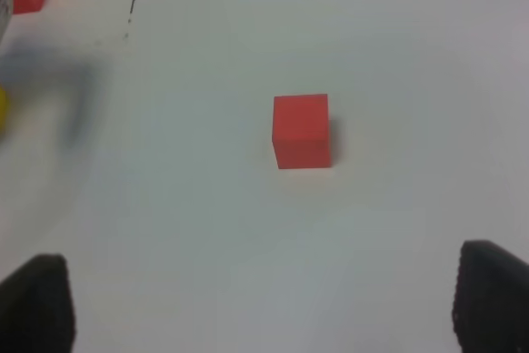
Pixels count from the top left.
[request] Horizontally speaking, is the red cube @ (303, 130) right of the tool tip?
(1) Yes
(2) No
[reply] (1) Yes
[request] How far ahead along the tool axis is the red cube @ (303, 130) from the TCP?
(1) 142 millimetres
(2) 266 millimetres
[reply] (2) 266 millimetres
